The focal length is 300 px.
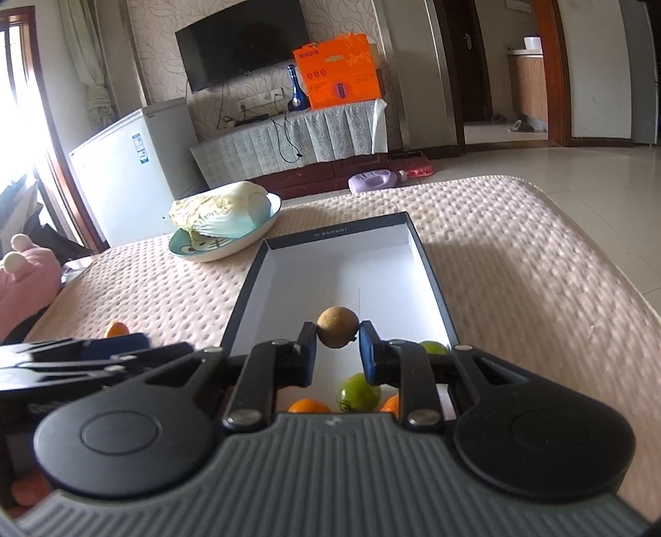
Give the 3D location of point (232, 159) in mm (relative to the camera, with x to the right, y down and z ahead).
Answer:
(-626, -581, 1748)

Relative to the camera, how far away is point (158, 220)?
1769 millimetres

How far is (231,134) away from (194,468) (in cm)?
188.3

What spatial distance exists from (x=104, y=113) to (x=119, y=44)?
24.13 inches

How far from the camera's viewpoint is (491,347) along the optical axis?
0.21 m

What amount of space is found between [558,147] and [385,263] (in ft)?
8.15

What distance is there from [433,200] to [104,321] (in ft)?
1.76

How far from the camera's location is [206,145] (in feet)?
5.60

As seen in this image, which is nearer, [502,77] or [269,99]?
[269,99]

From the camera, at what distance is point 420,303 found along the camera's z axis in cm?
26.7

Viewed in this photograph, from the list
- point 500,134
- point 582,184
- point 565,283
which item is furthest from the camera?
point 500,134

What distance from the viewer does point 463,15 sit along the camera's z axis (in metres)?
2.23

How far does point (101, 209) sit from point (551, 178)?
3.02m

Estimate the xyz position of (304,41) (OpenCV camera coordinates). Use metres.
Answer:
(-0.196, -1.350, 1.610)

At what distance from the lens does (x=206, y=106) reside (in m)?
1.93

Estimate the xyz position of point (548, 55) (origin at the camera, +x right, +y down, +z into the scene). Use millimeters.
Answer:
(1639, -1528, 1541)

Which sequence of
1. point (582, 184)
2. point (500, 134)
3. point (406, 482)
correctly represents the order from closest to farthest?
1. point (406, 482)
2. point (582, 184)
3. point (500, 134)

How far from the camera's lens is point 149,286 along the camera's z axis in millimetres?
419

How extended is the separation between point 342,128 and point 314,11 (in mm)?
918

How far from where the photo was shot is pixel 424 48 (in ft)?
5.22

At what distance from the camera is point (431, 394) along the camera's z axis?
0.06 metres

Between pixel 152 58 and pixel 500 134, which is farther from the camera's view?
pixel 500 134

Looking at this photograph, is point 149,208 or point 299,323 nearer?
point 299,323
